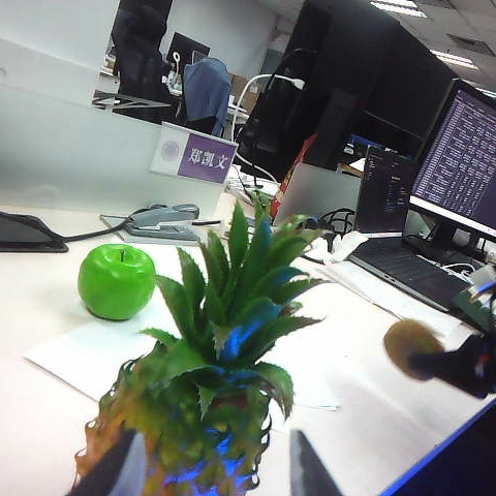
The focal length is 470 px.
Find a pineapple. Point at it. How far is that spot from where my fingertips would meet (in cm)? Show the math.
Where the fingertips would meet: at (215, 437), depth: about 9.5 cm
Pineapple: at (197, 395), depth: about 23.7 cm
Forward = object depth - fingertip depth = 23.7 - 9.5 = 14.2 cm
Right of the fingertips: about -2.3 cm
Down from the fingertips: about 3.6 cm
Total distance = sqrt(forward^2 + right^2 + down^2) = sqrt(14.2^2 + (-2.3)^2 + 3.6^2) = 14.8 cm
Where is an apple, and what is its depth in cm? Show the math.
Location: (118, 273)
Opposite edges: (116, 244), (116, 319)
Apparent span = 319 - 244 = 75 px
Actual span: about 8.0 cm
Distance = focal length * actual span / apparent span = 470 * 8.0 / 75 = 50.1 cm
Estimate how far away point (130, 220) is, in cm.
73.6
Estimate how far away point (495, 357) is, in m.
0.439
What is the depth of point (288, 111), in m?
1.217
